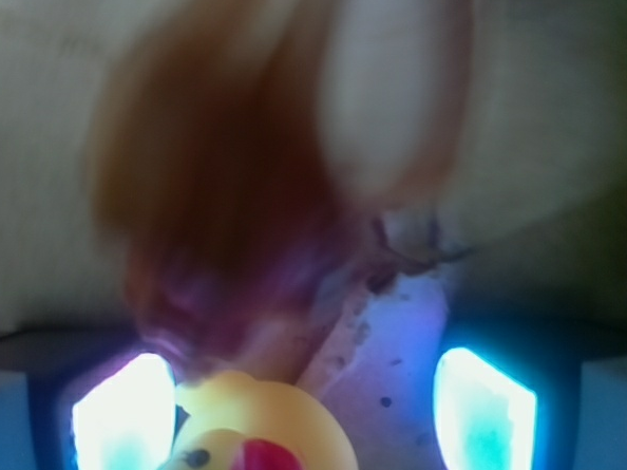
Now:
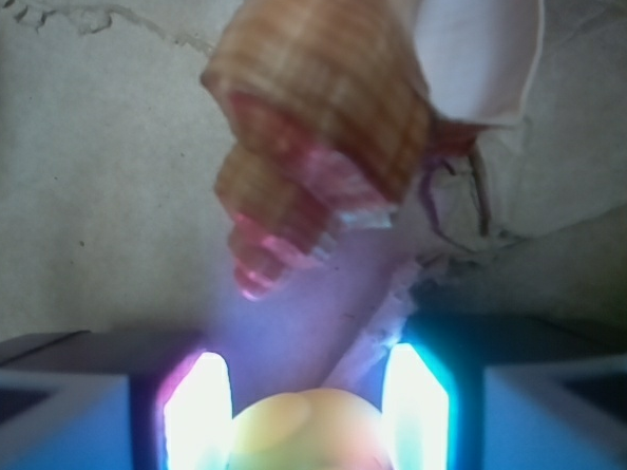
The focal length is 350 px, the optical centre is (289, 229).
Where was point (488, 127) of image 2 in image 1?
moved
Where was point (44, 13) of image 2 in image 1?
out of view
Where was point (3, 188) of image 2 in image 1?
out of view
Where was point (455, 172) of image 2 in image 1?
moved
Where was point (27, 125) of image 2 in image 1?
out of view
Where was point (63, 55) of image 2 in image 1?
out of view
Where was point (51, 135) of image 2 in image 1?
out of view
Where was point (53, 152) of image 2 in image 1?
out of view
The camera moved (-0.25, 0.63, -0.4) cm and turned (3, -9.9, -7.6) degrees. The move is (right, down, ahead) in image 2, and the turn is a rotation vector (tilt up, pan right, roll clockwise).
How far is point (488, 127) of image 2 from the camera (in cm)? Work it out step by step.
In image 1: it moved, so can't triangulate
Estimated depth ≈ 5.3 cm
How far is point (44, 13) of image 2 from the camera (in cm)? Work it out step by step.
In image 1: out of view, so can't triangulate
Estimated depth ≈ 6.0 cm
